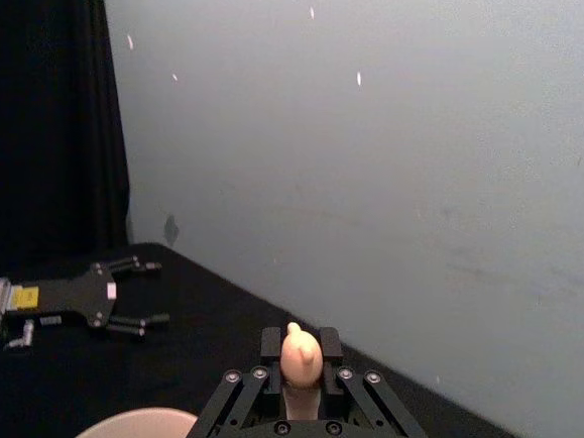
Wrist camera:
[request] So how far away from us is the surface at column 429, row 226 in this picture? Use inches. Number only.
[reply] 18.0
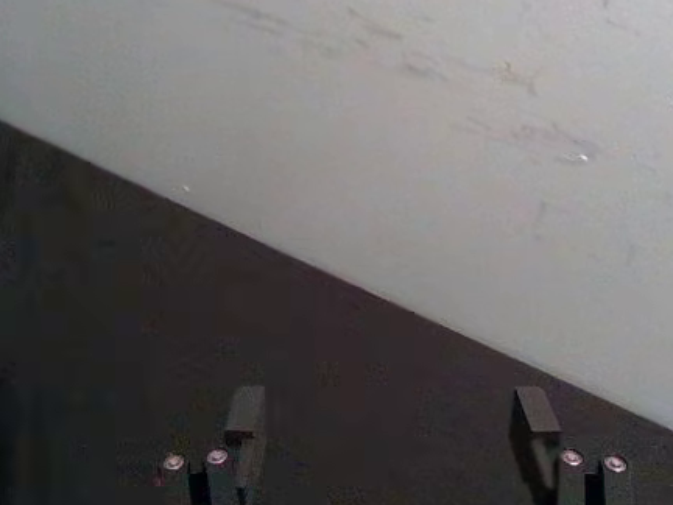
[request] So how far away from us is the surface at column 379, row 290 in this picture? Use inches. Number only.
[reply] 18.4
